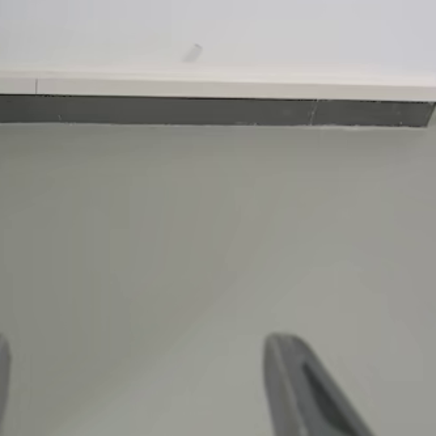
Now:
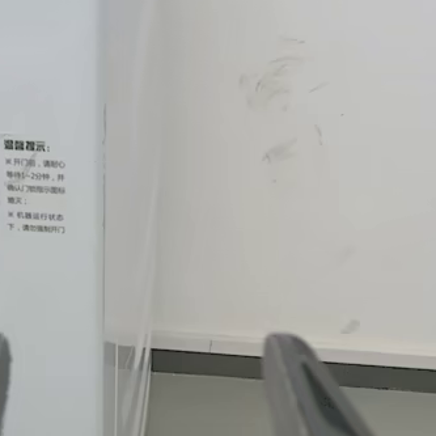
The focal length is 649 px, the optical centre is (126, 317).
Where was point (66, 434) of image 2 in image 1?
out of view
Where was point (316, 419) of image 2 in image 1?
on the gripper
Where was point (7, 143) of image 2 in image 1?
out of view
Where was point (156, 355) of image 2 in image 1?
out of view
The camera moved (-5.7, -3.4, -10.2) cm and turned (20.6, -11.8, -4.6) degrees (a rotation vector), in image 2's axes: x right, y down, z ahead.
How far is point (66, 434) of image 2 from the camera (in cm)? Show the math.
Same point in image 1: out of view, so can't triangulate
Depth ≈ 38.8 cm
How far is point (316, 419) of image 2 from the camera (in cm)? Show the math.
Same point in image 1: it moves with the camera, so can't triangulate
Depth ≈ 9.2 cm
